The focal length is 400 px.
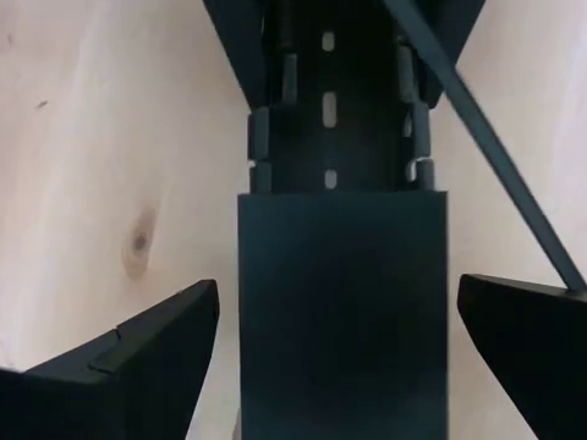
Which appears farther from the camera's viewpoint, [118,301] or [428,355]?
[118,301]

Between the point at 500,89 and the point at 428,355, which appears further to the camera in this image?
the point at 500,89

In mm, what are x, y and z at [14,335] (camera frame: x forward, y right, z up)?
(149, -104, -43)

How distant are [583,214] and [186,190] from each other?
0.470ft

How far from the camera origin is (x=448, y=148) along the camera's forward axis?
0.14 metres

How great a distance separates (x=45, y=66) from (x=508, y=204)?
17.8 cm

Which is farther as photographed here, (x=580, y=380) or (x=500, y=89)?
(x=500, y=89)

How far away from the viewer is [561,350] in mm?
70

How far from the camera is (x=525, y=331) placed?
78 millimetres

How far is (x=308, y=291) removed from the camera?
93 millimetres

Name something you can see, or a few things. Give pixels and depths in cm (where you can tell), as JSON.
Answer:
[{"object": "bar", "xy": [343, 293], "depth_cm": 9.2}, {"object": "ziptie", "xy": [483, 136]}]

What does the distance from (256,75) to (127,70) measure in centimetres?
7.4

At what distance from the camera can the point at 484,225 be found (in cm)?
14.1

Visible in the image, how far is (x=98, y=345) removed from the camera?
6.7 centimetres

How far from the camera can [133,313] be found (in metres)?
0.15

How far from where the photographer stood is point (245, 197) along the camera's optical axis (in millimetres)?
94

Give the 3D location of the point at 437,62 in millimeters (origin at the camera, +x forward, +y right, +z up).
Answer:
(96, 35, 38)

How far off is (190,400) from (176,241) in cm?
7.2
